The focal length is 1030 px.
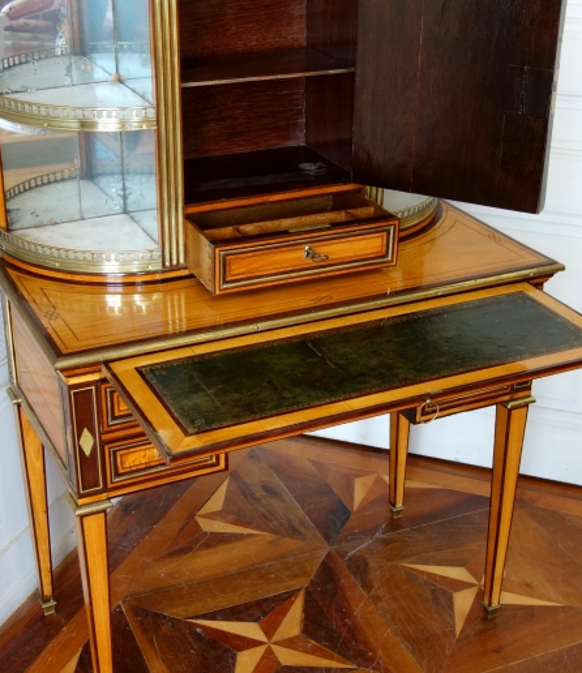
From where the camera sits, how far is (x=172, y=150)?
5.05ft

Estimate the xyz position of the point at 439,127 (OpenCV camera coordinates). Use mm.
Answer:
(230, -325, 1602)

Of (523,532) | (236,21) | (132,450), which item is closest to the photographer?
(132,450)

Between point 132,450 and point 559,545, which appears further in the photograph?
point 559,545

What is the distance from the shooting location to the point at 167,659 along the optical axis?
6.02 feet

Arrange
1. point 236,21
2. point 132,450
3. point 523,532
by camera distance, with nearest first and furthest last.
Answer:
1. point 132,450
2. point 236,21
3. point 523,532

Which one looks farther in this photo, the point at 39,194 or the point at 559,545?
the point at 559,545

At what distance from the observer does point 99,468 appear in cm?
150

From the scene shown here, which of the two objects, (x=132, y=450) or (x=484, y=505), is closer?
(x=132, y=450)

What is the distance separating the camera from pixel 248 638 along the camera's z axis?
1886mm

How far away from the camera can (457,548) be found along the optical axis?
2144 millimetres

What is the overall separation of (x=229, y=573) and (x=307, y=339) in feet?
2.37

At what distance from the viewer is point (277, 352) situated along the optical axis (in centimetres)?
147

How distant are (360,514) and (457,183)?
884mm

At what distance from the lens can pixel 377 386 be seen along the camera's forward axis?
1.40m

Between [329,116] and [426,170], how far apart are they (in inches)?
12.0

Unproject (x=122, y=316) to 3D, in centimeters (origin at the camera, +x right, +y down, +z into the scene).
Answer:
(-25, -3, 152)

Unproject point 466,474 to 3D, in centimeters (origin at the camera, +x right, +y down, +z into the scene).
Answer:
(41, 32, 241)

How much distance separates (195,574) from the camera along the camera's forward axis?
6.70ft

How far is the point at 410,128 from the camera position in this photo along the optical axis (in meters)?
1.63

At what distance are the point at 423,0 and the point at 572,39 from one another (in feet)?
1.98

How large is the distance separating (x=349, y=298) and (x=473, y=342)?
21cm

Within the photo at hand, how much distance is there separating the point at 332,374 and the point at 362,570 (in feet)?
2.54
